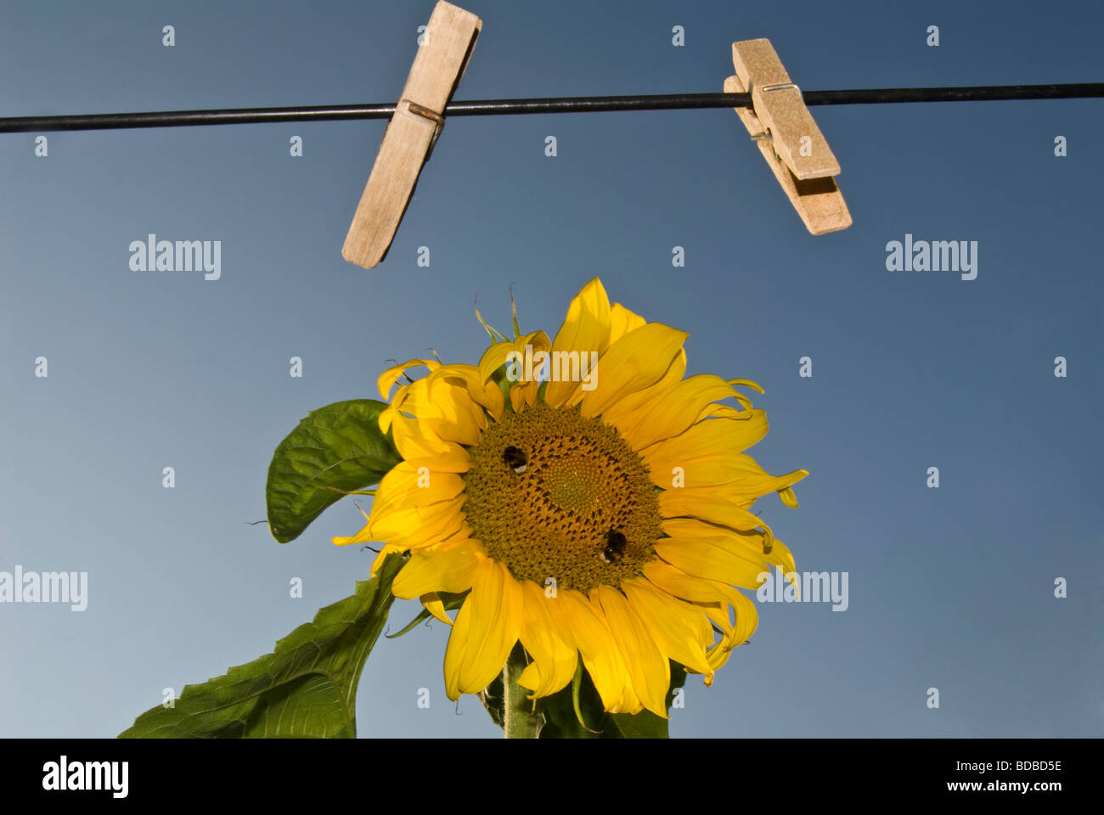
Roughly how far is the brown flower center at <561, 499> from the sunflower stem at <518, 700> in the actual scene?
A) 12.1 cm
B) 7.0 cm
B)
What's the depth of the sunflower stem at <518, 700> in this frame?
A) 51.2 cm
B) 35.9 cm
B)
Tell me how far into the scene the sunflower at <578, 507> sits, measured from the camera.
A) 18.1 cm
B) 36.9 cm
B)
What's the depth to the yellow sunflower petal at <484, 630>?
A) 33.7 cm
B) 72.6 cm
A)
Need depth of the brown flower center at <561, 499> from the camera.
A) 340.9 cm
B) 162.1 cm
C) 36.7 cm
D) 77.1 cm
C)
